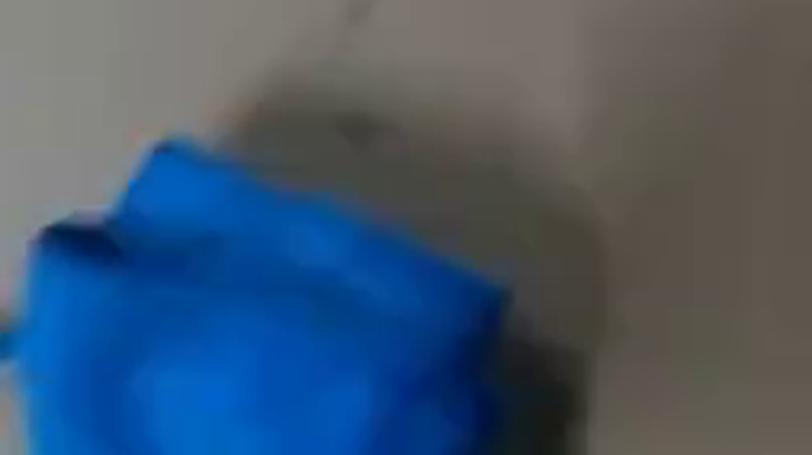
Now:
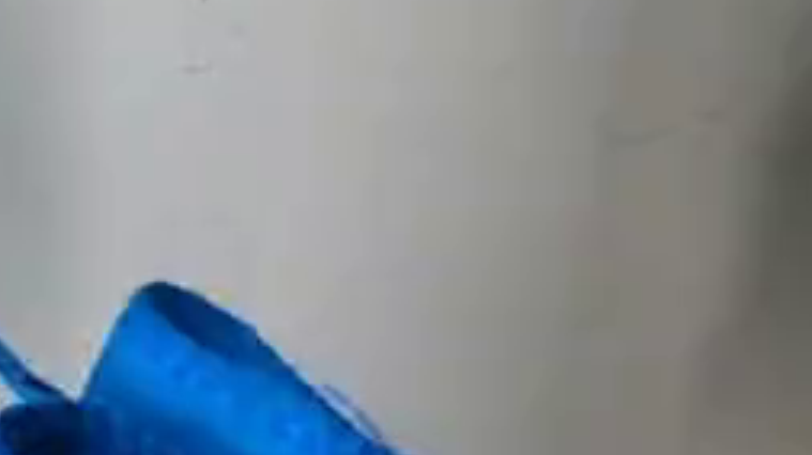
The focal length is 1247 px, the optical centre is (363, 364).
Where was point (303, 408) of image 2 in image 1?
moved
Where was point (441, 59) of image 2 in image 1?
out of view
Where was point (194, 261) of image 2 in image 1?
out of view
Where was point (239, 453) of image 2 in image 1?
moved
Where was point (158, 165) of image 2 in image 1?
out of view
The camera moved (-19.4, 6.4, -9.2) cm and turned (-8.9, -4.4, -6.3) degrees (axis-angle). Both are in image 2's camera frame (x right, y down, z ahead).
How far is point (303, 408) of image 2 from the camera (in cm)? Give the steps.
In image 1: it moved, so can't triangulate
Depth by eye ≈ 14.3 cm
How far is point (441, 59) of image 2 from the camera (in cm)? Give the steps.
In image 1: out of view, so can't triangulate
Depth by eye ≈ 34.3 cm
